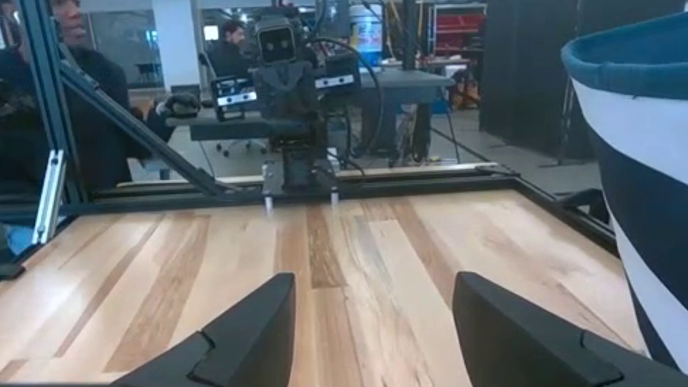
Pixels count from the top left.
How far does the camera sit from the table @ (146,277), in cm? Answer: 52.1 cm
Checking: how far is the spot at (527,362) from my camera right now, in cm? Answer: 7.3 cm
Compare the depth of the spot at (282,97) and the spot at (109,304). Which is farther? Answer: the spot at (282,97)
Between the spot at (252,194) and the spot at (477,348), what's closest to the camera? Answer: the spot at (477,348)
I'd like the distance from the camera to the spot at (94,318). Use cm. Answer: 44.2 cm
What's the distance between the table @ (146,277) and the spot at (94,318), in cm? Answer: 8.5 cm
